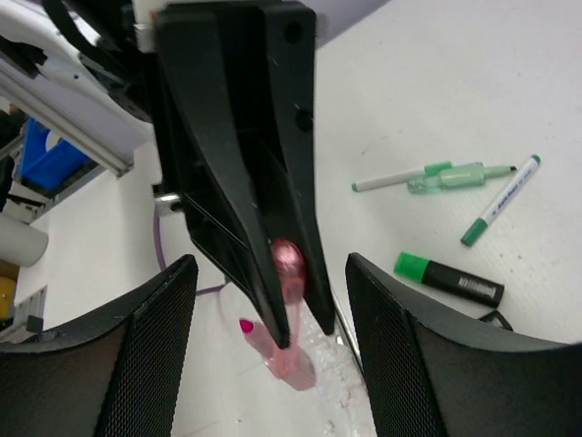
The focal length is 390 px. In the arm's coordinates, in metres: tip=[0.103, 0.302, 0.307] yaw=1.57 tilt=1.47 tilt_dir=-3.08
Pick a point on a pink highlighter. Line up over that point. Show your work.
Pink highlighter: pixel (284, 358)
Where the gripper would land: (271, 253)
Offset right in the image ≈ -0.019 m (measured parallel to the ground, though from here the point appears right of the landing spot)
Offset up in the image ≈ -0.029 m
Image right, in the arm's axes = (cos(yaw), sin(yaw)) = (cos(1.57), sin(1.57)) = (0.001, 1.000)
Image up, in the arm's axes = (-sin(yaw), cos(yaw)) = (-1.000, 0.001)
Move = offset right × image right + offset up × image up = -0.019 × (0.001, 1.000) + (-0.029) × (-1.000, 0.001) = (0.029, -0.019) m
Goal = tip + move = (0.103, 0.302) + (0.029, -0.019) = (0.132, 0.283) m
Distance to move = √(0.029² + (-0.019)²) = 0.035 m
Lined up before moving (within 0.02 m)? 0.035 ≥ 0.02, so no
